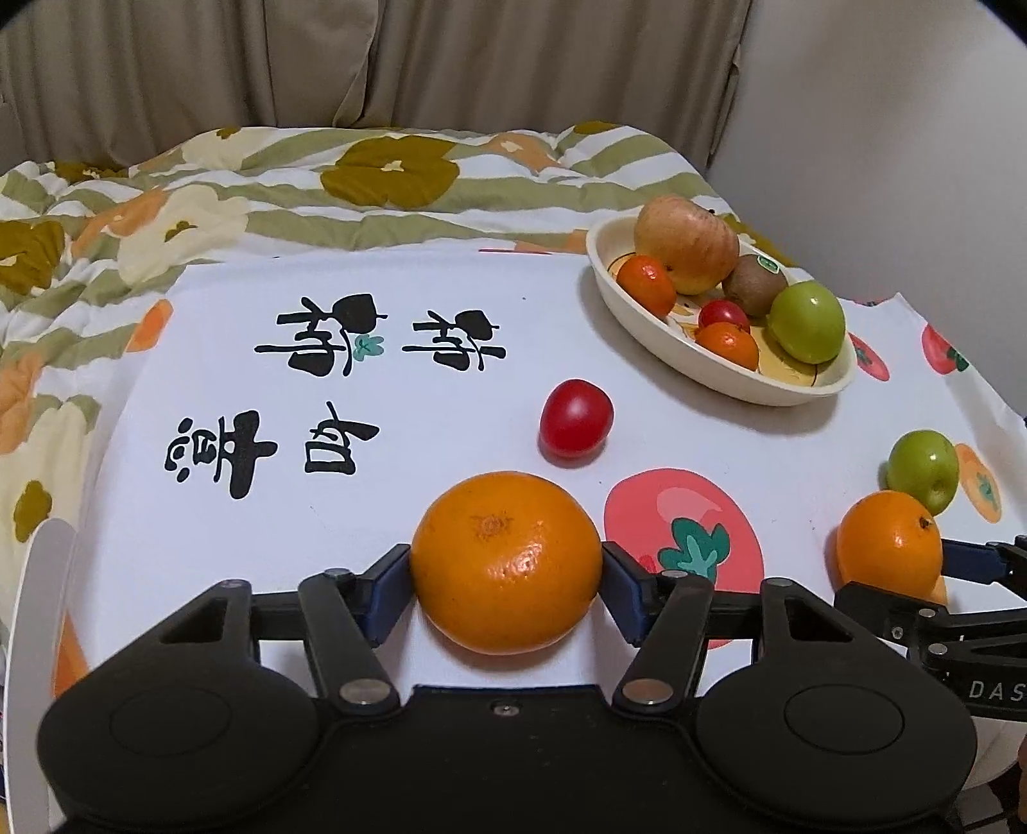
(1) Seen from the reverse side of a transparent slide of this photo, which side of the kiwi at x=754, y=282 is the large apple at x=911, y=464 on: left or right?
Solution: left
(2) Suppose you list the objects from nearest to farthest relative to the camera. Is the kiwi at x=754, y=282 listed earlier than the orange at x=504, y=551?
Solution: no
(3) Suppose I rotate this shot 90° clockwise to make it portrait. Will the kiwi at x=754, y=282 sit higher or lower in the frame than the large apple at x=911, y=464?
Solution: higher
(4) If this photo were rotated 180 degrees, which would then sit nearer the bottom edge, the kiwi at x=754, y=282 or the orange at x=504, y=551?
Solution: the kiwi
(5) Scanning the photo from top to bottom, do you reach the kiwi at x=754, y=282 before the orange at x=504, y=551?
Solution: yes
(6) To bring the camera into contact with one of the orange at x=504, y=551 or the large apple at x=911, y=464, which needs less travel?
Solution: the orange
